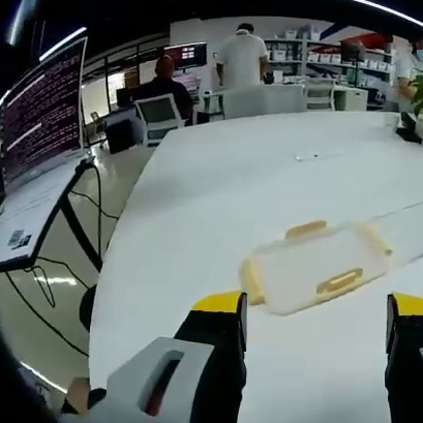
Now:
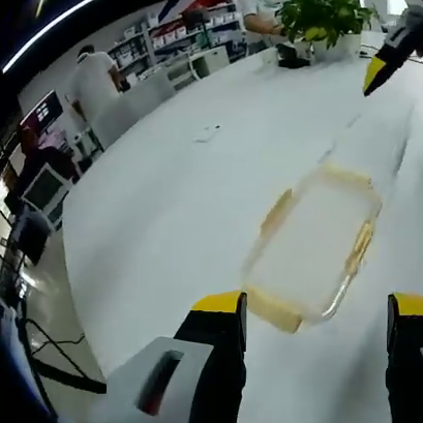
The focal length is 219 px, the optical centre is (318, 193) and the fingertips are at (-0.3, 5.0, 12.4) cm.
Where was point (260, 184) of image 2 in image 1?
[313, 209]
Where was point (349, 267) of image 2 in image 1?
[319, 292]
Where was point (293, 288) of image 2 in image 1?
[276, 281]
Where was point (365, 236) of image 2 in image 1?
[348, 280]
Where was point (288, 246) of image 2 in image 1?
[296, 256]
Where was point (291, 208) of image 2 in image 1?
[321, 236]
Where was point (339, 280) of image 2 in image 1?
[308, 297]
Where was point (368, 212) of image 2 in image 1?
[369, 271]
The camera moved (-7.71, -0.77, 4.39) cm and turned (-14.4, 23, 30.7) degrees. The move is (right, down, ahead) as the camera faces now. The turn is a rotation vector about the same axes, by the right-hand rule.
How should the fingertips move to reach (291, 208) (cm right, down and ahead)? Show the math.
Match in image 1: (321, 236)
Lens distortion: small
Without the rotation = (321, 236) rotated by (14.4, -23, -30.7) degrees = (242, 200)
Shift in x = 242 - 291 = -49 px
Pixels from centre = 242 - 318 = -76 px
Depth = (focal length * move right - pixels from centre * move ahead) / shift = (219 * (-7.71) - (-76) * 4.39) / (-49) = (-1688.49 - (-333.64)) / (-49) = -1354.85 / (-49) = 27.6 cm
Right of the camera = (x - centre x) * depth / focal length = (291 - 318) * 27.6 / 219 = -3.4 cm
Down from the camera = (y - centre y) * depth / focal length = (208 - 193) * 27.6 / 219 = 1.9 cm
From the fingertips = (right, down, depth) - fingertips = (-3.4, 1.9, 27.6) - (-0.3, 5.0, 12.4) = (-3.1, -3.1, 15.2) cm
Between the fingers? no
